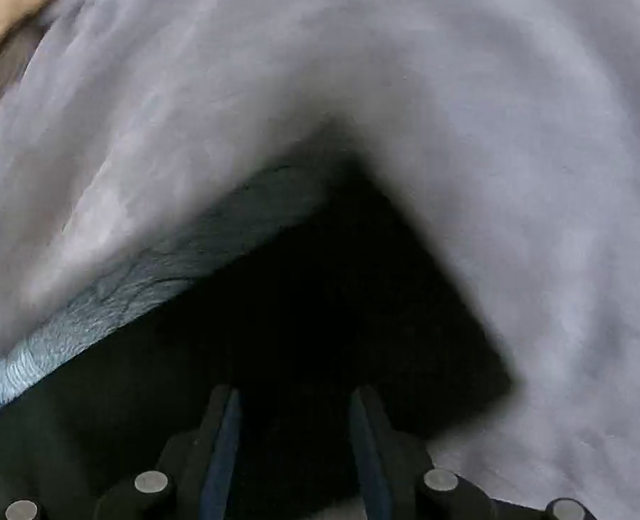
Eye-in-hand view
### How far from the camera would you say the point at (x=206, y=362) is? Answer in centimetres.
Around 23.4 centimetres.

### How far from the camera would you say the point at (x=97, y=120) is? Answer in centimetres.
Around 36.8 centimetres.

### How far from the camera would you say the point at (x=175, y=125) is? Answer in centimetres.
Around 31.6 centimetres.

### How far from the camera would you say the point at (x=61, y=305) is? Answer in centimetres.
Around 30.5 centimetres.

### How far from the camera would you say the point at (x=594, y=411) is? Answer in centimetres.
Around 16.0 centimetres.

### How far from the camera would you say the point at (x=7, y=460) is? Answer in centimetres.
Around 24.4 centimetres.

